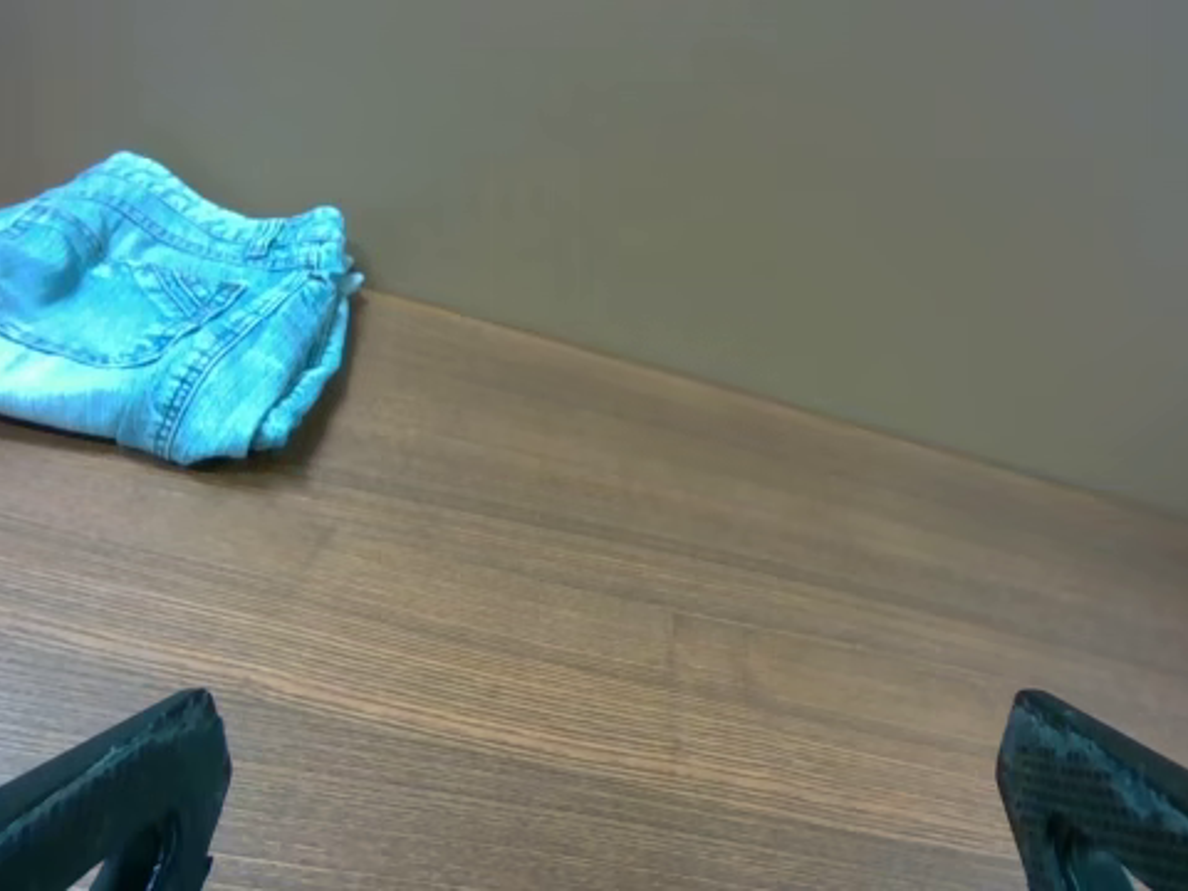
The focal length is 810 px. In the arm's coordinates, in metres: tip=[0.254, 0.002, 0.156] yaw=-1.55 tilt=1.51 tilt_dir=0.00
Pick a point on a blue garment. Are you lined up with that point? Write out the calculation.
Blue garment: pixel (120, 313)
Where the gripper would land if lowered straight down: below the image
Offset right in the image ≈ -0.234 m
Offset up in the image ≈ 0.337 m
Image right, in the arm's axes = (cos(yaw), sin(yaw)) = (cos(-1.55), sin(-1.55)) = (0.021, -1.000)
Image up, in the arm's axes = (-sin(yaw), cos(yaw)) = (1.000, 0.021)
Move = offset right × image right + offset up × image up = -0.234 × (0.021, -1.000) + 0.337 × (1.000, 0.021) = (0.332, 0.241) m
Target = tip + move = (0.254, 0.002) + (0.332, 0.241) = (0.586, 0.243) m
Distance to move = √(0.332² + 0.241²) = 0.410 m
Lined up (within 0.02 m)? 0.410 ≥ 0.02, so no
